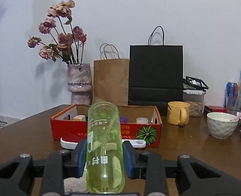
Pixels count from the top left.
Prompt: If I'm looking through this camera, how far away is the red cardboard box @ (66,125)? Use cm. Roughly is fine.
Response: 50 cm

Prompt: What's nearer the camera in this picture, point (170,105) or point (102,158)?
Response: point (102,158)

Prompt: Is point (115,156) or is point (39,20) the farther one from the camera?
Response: point (39,20)

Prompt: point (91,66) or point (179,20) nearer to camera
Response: point (179,20)

